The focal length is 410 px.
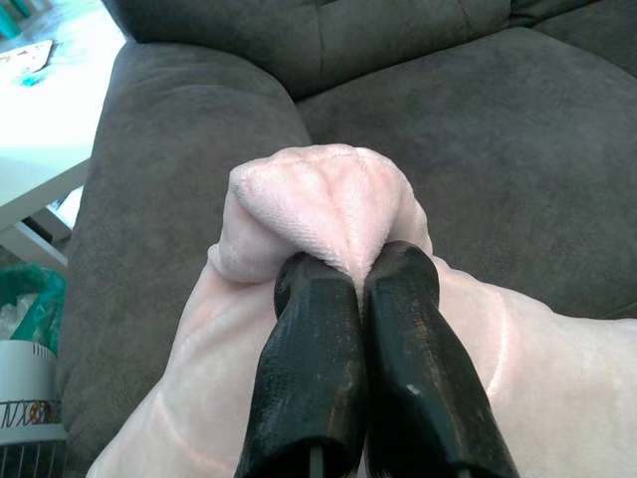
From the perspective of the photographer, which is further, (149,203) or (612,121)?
(612,121)

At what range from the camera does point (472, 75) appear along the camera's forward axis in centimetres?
60.6

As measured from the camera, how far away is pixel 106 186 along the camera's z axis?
406 mm

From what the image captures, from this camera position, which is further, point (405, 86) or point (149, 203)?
point (405, 86)

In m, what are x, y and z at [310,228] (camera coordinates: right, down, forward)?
(-0.002, -0.002, 0.086)

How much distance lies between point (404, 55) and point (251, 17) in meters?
0.263

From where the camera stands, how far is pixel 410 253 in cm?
8.8

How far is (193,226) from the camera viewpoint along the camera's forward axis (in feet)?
1.148

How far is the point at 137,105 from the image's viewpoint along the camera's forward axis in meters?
0.501

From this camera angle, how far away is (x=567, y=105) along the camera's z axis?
525 mm

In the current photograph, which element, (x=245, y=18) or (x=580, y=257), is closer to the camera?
(x=580, y=257)

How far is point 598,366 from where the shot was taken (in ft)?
0.471

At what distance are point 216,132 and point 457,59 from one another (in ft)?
1.430

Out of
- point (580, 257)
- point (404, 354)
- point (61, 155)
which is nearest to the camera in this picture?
point (404, 354)

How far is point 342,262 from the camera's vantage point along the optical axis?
0.081m

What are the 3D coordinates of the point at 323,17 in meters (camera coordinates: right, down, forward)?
(0.011, -0.343, 0.621)

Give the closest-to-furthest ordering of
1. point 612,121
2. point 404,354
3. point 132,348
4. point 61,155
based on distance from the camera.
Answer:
1. point 404,354
2. point 132,348
3. point 612,121
4. point 61,155

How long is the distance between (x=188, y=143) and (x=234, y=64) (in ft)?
0.759

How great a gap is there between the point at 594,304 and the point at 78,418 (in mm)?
490

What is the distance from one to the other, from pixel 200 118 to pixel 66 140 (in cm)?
59.4

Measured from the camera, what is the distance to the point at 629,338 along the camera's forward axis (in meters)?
0.160

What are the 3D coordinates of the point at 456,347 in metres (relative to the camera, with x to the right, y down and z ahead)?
(0.022, 0.017, 0.062)

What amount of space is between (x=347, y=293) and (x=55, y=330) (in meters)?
0.787
